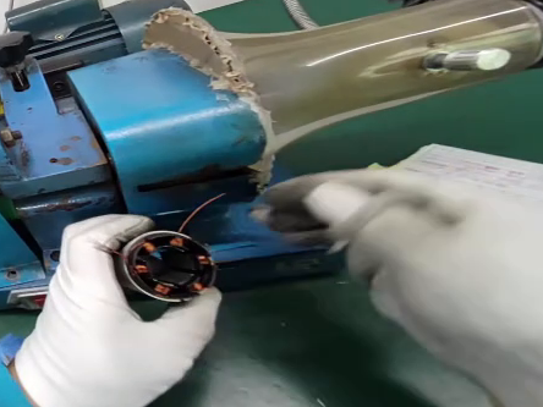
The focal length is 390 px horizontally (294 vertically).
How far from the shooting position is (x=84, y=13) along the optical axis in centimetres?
36.9

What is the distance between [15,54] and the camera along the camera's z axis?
251 millimetres

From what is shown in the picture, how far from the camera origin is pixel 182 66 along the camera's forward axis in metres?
0.275

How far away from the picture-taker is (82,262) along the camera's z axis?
0.660 feet

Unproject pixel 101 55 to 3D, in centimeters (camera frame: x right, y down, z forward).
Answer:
(-12.5, -19.5, 38.8)

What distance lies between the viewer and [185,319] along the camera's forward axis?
0.229 m

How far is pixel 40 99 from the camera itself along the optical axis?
25.9 centimetres

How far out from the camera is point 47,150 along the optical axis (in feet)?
0.737

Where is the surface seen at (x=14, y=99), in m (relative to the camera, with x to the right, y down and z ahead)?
(-0.148, -0.098, 0.255)

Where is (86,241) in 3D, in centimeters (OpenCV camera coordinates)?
(-7.2, 3.0, 20.0)

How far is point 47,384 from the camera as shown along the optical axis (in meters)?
0.197

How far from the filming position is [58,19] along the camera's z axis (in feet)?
1.165
